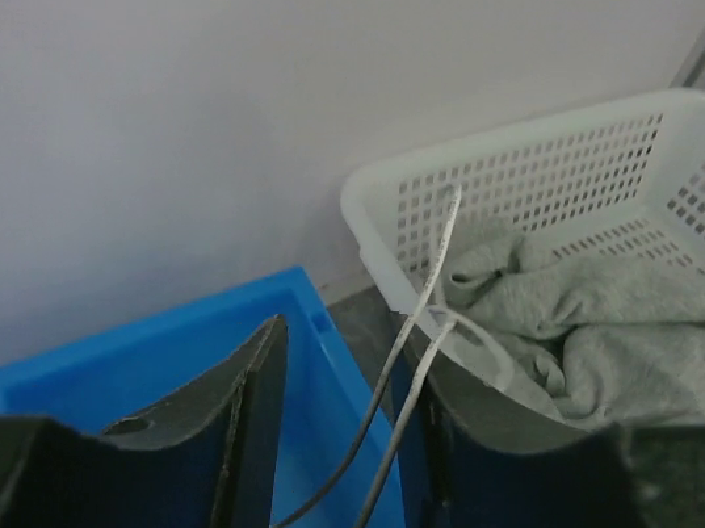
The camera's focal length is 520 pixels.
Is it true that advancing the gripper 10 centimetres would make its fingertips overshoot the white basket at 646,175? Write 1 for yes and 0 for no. 0
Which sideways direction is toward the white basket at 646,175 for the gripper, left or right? right
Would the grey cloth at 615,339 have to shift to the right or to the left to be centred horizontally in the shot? left
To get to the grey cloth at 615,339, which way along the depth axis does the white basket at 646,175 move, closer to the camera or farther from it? closer
